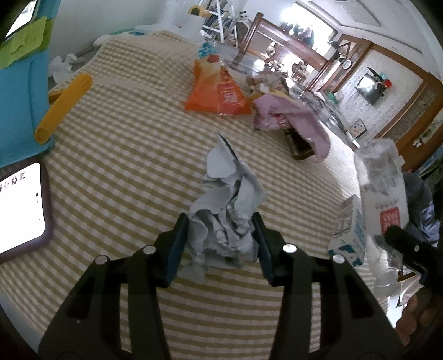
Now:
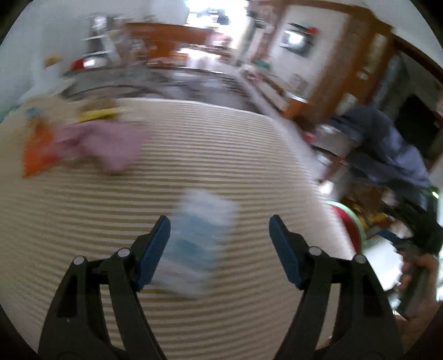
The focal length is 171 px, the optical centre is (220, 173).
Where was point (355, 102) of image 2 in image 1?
[403, 165]
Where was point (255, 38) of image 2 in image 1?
[332, 70]
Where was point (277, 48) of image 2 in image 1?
[350, 87]
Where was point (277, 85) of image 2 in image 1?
[341, 124]
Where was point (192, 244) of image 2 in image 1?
[360, 227]
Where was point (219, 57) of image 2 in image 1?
[294, 74]
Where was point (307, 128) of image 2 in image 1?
hidden
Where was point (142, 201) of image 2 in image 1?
[317, 189]
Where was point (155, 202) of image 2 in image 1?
[324, 194]
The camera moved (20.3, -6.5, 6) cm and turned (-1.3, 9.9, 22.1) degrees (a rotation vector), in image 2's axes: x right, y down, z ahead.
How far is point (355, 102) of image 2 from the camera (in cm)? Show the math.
Same point in image 1: (403, 165)
Lens distortion: too large to triangulate
Estimated depth: about 150.9 cm
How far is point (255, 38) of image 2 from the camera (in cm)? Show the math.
Same point in image 1: (332, 70)
Lens distortion: too large to triangulate
Estimated depth: about 333.9 cm
